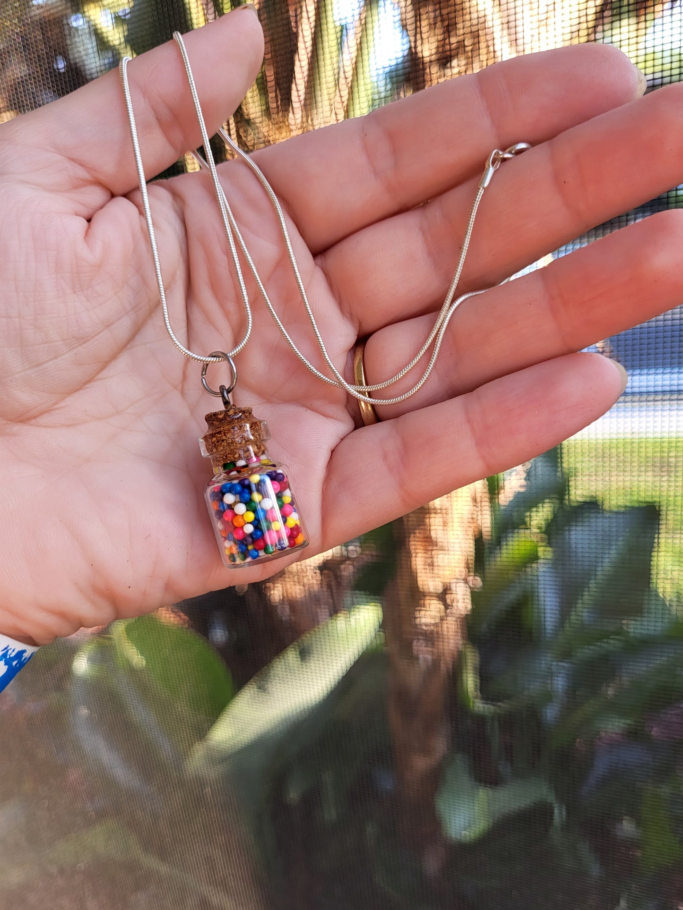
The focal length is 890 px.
deeper object, the gold ring at 360,381 vs the spot at pixel 248,551:
the gold ring at 360,381
the small glass jar distance from viewpoint:
6.1 inches
camera range to the lobster clasp:
6.7 inches
the spot at pixel 134,369 z distance from camera:
6.7 inches
the spot at pixel 78,115 camera depth:
6.3 inches
d(the small glass jar at 248,491, the lobster clasp at 498,159):
3.1 inches
real distance the gold ring at 360,381 to the spot at pixel 475,465:
1.2 inches
